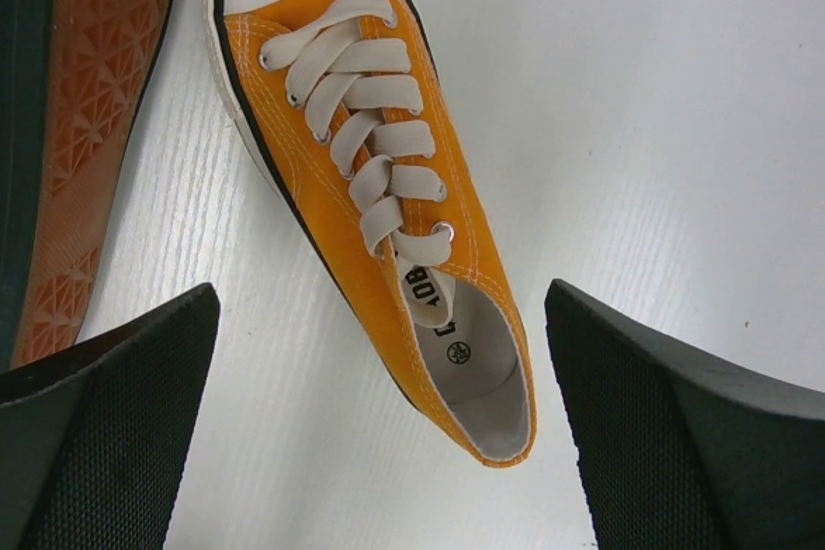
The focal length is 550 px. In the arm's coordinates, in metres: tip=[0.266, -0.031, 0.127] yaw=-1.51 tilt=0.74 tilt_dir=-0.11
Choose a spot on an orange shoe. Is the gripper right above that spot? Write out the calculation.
Orange shoe: pixel (375, 194)
Going straight down, the gripper lands at: (353, 246)
Gap right in the picture ≈ 0.007 m
Gap up in the picture ≈ 0.022 m
Picture right, in the arm's axes = (cos(yaw), sin(yaw)) = (cos(-1.51), sin(-1.51)) = (0.061, -0.998)
Picture up, in the arm's axes = (-sin(yaw), cos(yaw)) = (0.998, 0.061)
Move = gap right × picture right + gap up × picture up = 0.007 × (0.061, -0.998) + 0.022 × (0.998, 0.061) = (0.022, -0.006) m
Goal = tip + move = (0.266, -0.031) + (0.022, -0.006) = (0.288, -0.037) m
Distance to move = √(0.022² + (-0.006)²) = 0.023 m
Lined up (within 0.02 m)? 0.023 ≥ 0.02, so no
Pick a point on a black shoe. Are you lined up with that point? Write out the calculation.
Black shoe: pixel (52, 123)
Going straight down, the gripper lands at: (353, 246)
Gap right in the picture ≈ -0.094 m
Gap up in the picture ≈ 0.047 m
Picture right, in the arm's axes = (cos(yaw), sin(yaw)) = (cos(-1.51), sin(-1.51)) = (0.061, -0.998)
Picture up, in the arm's axes = (-sin(yaw), cos(yaw)) = (0.998, 0.061)
Move = gap right × picture right + gap up × picture up = -0.094 × (0.061, -0.998) + 0.047 × (0.998, 0.061) = (0.041, 0.097) m
Goal = tip + move = (0.266, -0.031) + (0.041, 0.097) = (0.307, 0.066) m
Distance to move = √(0.041² + 0.097²) = 0.105 m
Lined up (within 0.02 m)? 0.105 ≥ 0.02, so no
